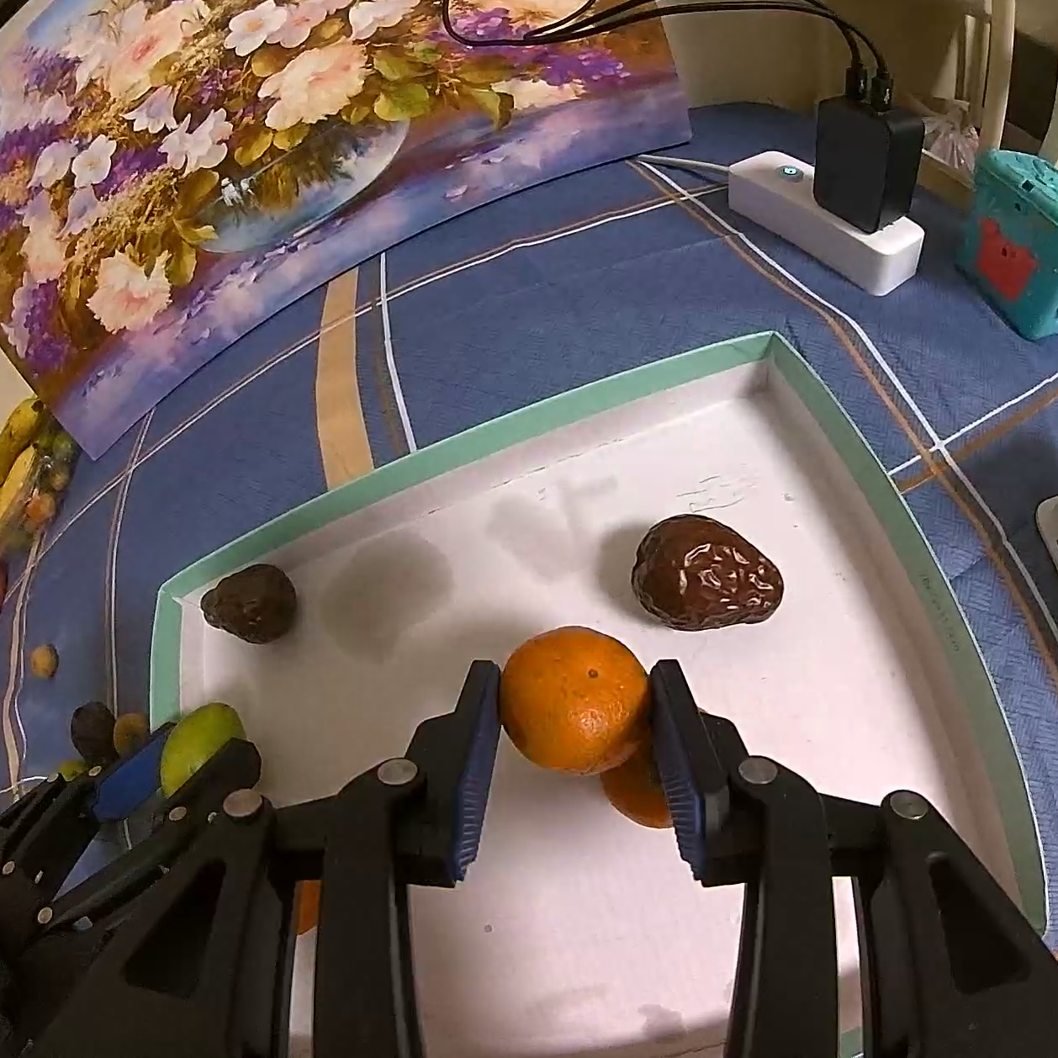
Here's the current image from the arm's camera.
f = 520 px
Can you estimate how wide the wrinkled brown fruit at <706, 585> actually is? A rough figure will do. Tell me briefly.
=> Looks like 4 cm.
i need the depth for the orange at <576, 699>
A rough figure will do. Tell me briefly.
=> The depth is 10 cm.
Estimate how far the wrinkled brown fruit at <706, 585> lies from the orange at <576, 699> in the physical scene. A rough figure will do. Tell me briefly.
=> Around 6 cm.
